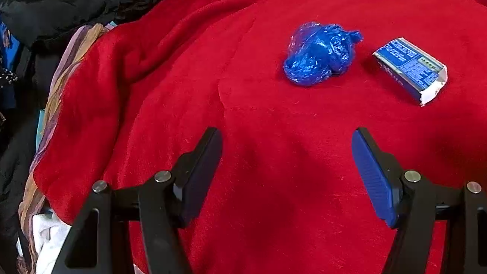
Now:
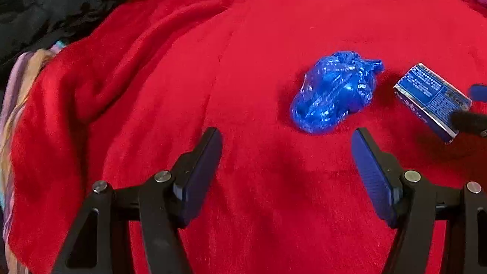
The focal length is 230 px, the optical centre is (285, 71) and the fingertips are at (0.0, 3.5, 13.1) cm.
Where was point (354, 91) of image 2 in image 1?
[331, 51]
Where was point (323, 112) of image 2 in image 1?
[308, 67]
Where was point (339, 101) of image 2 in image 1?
[321, 59]
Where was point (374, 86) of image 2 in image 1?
[351, 51]
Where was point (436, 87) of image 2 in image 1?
[411, 55]
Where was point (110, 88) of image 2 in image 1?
[153, 57]
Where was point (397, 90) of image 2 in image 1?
[376, 57]
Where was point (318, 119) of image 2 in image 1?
[302, 70]
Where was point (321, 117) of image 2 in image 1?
[307, 71]
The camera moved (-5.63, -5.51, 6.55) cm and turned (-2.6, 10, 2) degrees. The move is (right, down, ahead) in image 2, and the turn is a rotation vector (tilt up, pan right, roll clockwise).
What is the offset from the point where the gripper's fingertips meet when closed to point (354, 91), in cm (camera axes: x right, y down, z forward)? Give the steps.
In image 1: (331, 51)
Lens distortion: small
With the camera's turn undone = (331, 51) rotated by (2.6, -10, -2) degrees = (289, 40)
Parallax in x = 289 - 354 = -65 px
Pixels from centre = 289 - 285 = 4 px
Depth = (focal length × move right - pixels from centre × move ahead) / parallax = (230 × (-5.63) - 4 × 6.55) / (-65) = (-1294.9 - 26.2) / (-65) = -1321.1 / (-65) = 20.3 cm
Right of the camera = (x - centre x) × depth / focal length = (354 - 285) × 20.3 / 230 = 6.1 cm
Down from the camera = (y - centre y) × depth / focal length = (91 - 71) × 20.3 / 230 = 1.8 cm
From the fingertips = (right, down, depth) - fingertips = (6.1, 1.8, 20.3) - (0.0, 3.5, 13.1) = (6.1, -1.7, 7.2) cm
Between the fingers? no
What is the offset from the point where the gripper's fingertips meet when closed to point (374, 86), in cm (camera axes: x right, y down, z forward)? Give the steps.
In image 1: (351, 51)
Lens distortion: small
With the camera's turn undone = (351, 51) rotated by (2.6, -10, -2) degrees = (309, 40)
Parallax in x = 309 - 374 = -65 px
Pixels from centre = 309 - 285 = 24 px
Depth = (focal length × move right - pixels from centre × move ahead) / parallax = (230 × (-5.63) - 24 × 6.55) / (-65) = (-1294.9 - 157.2) / (-65) = -1452.1 / (-65) = 22.3 cm
Right of the camera ≈ 9.1 cm
Down from the camera ≈ 1.6 cm
From the fingertips = (right, down, depth) - fingertips = (9.1, 1.6, 22.3) - (0.0, 3.5, 13.1) = (9.1, -1.9, 9.2) cm
Between the fingers? no
